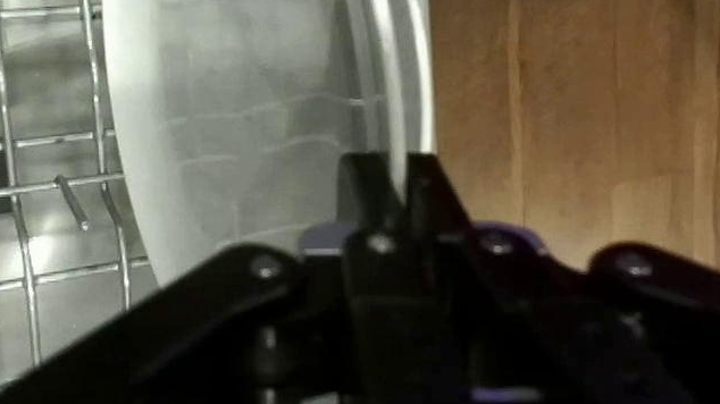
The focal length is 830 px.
### Tell me which of the spot at pixel (361,338) and the spot at pixel (525,104) sits nearer to the lens.
(A) the spot at pixel (525,104)
(B) the spot at pixel (361,338)
B

### What's the distance between the spot at pixel (361,338) and the spot at pixel (82,171)?
(A) 666 mm
(B) 1370 mm
(C) 324 mm
(D) 2817 mm
C

### By what amount is the spot at pixel (82,171) deeper than the spot at pixel (321,179)?
(A) 323 mm
(B) 184 mm
B

### What's the depth to the spot at pixel (408,228)?
(A) 73 mm
(B) 150 mm
B

### Estimate how far the spot at pixel (525,104) lies from the spot at pixel (660,76) in the physical scene.
(A) 650 mm
(B) 1109 mm
(C) 381 mm
(D) 223 mm
D

### Please report the distance between the lens and the spot at pixel (660,76).
(A) 7868 mm
(B) 2288 mm
(C) 4243 mm
(D) 1234 mm
D

